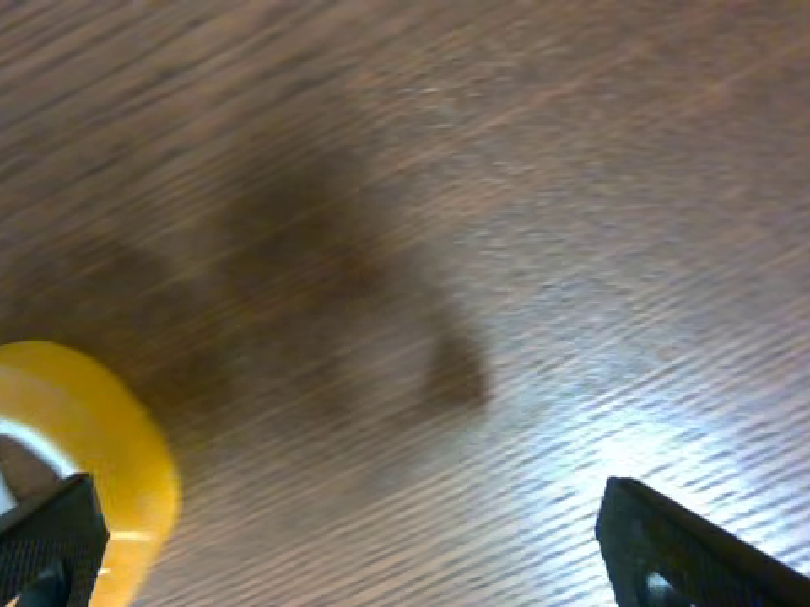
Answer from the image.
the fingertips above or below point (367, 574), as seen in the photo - above
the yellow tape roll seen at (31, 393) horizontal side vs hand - left
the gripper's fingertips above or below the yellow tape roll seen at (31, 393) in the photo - below
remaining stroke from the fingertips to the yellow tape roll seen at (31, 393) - 1.1 centimeters
